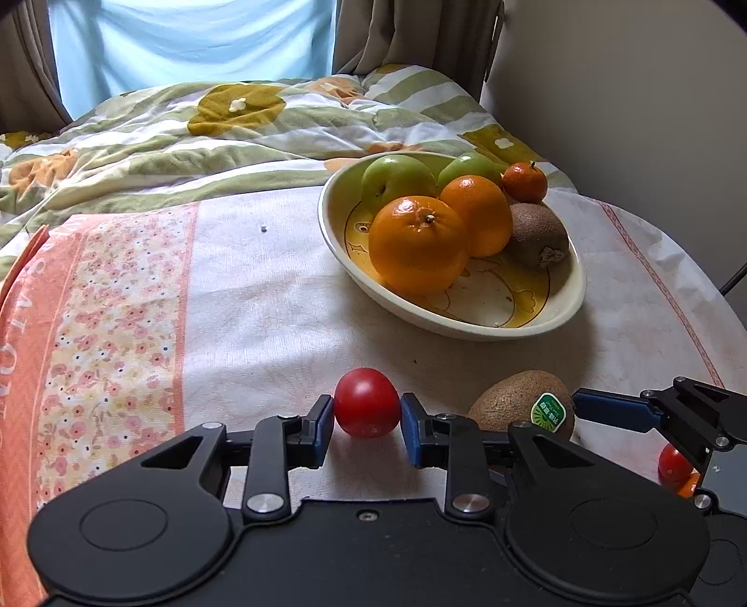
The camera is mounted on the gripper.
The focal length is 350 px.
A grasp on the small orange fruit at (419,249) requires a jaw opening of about 5.8 cm.
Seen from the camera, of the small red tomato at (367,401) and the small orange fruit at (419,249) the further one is the small orange fruit.
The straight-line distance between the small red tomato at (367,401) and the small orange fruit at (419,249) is 8.9 cm.
